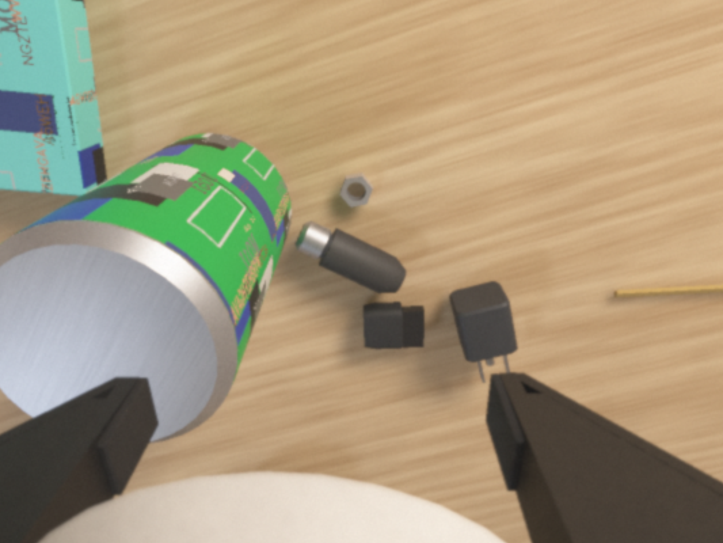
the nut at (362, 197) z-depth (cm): 23
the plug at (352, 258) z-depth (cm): 23
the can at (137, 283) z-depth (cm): 12
